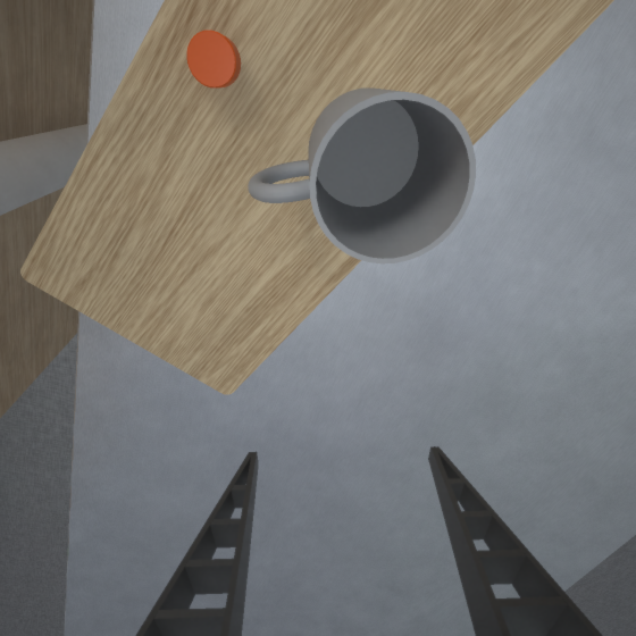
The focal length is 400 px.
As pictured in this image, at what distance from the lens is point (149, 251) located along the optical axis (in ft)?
1.045

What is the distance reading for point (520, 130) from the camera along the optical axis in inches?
11.06

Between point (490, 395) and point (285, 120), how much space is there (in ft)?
1.051

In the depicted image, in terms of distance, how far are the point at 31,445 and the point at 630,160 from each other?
2168 millimetres

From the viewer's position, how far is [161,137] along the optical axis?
277 mm

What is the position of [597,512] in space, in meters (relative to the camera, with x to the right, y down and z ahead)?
(0.361, 0.251, 0.515)

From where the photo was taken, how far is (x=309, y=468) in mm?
456

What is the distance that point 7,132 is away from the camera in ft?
2.314

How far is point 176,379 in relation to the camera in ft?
1.266

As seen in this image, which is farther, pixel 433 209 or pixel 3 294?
pixel 3 294

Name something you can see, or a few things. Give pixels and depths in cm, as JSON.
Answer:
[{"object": "cylinder", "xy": [214, 59], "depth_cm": 23.6}, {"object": "mug", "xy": [381, 174], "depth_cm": 28.9}]

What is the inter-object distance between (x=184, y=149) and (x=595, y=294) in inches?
14.08

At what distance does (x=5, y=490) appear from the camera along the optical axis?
73.98 inches

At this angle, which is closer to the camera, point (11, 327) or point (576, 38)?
point (576, 38)

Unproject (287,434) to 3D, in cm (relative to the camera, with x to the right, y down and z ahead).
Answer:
(-3.2, 12.4, 42.8)

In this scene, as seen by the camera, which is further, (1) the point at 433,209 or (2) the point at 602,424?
(2) the point at 602,424

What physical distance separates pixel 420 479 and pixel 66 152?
2.487 ft

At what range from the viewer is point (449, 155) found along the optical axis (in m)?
0.218
